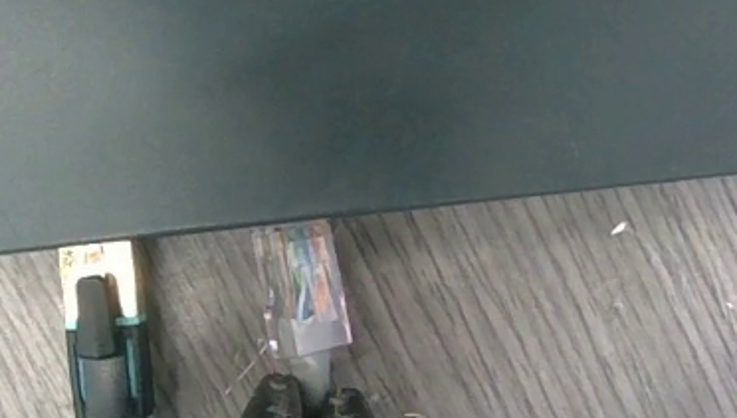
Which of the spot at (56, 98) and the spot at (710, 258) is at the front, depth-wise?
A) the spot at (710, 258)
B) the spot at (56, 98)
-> B) the spot at (56, 98)
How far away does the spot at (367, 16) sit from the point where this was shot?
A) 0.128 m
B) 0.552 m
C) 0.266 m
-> A) 0.128 m
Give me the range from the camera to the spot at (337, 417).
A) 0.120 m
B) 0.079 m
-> A) 0.120 m
